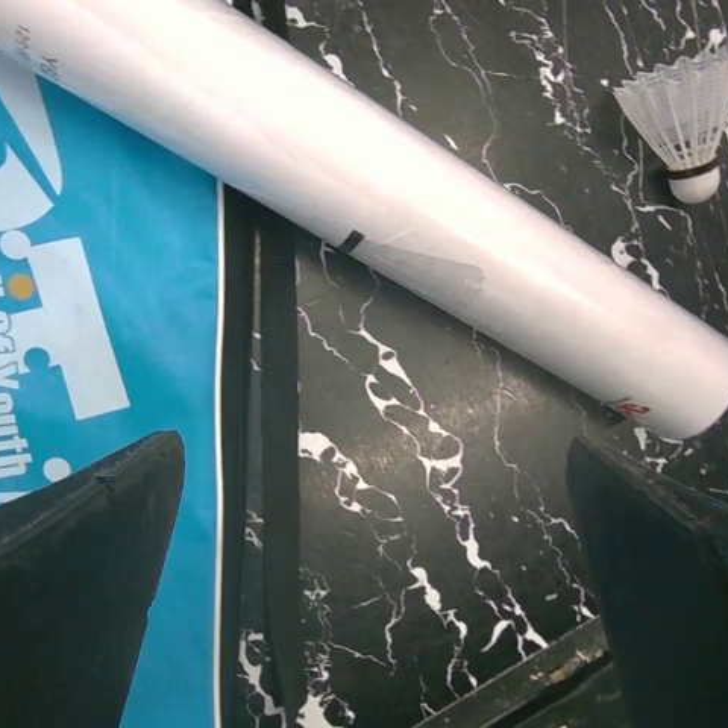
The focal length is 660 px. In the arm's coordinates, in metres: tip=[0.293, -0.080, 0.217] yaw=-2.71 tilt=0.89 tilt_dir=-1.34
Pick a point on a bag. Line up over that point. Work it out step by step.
Bag: at (21, 249)
Where the gripper would land: (283, 399)
Offset right in the image ≈ -0.122 m
Offset up in the image ≈ 0.069 m
Image right, in the arm's axes = (cos(yaw), sin(yaw)) = (cos(-2.71), sin(-2.71)) = (-0.908, -0.418)
Image up, in the arm's axes = (-sin(yaw), cos(yaw)) = (0.418, -0.908)
Move = offset right × image right + offset up × image up = -0.122 × (-0.908, -0.418) + 0.069 × (0.418, -0.908) = (0.140, -0.012) m
Target = tip + move = (0.293, -0.080) + (0.140, -0.012) = (0.433, -0.092) m
Distance to move = √(0.140² + (-0.012)²) = 0.141 m
Lined up already (within 0.02 m)? 0.141 ≥ 0.02, so no
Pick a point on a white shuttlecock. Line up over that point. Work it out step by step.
White shuttlecock: at (677, 99)
Where the gripper would land: (283, 399)
Offset right in the image ≈ 0.206 m
Offset up in the image ≈ 0.164 m
Image right, in the arm's axes = (cos(yaw), sin(yaw)) = (cos(-2.71), sin(-2.71)) = (-0.908, -0.418)
Image up, in the arm's axes = (-sin(yaw), cos(yaw)) = (0.418, -0.908)
Move = offset right × image right + offset up × image up = 0.206 × (-0.908, -0.418) + 0.164 × (0.418, -0.908) = (-0.118, -0.235) m
Target = tip + move = (0.293, -0.080) + (-0.118, -0.235) = (0.175, -0.315) m
Distance to move = √((-0.118)² + (-0.235)²) = 0.263 m
Lined up already (within 0.02 m)? 0.263 ≥ 0.02, so no
